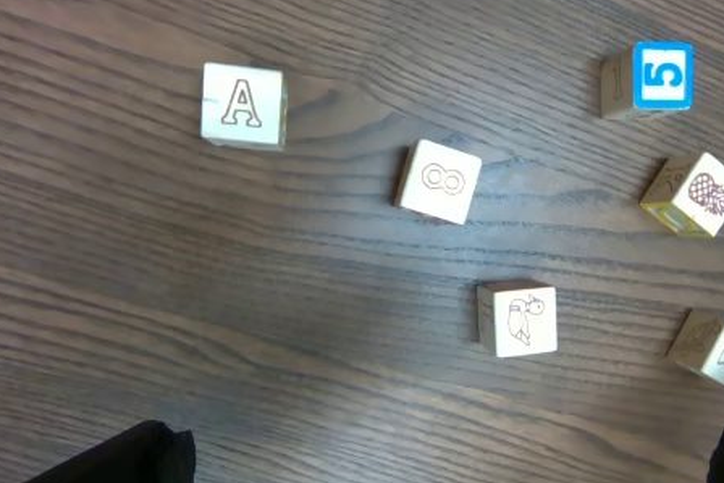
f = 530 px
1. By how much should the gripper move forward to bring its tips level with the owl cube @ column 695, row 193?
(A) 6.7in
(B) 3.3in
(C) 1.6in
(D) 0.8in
(A)
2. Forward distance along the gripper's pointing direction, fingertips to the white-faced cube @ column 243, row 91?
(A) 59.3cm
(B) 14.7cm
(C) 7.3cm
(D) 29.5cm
(B)
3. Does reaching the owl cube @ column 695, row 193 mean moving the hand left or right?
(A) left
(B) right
(B)
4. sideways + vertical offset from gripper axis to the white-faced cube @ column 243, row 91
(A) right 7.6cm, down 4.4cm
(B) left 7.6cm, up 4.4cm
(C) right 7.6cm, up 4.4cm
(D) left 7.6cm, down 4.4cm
(B)
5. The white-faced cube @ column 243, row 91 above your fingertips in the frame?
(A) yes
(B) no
(A)
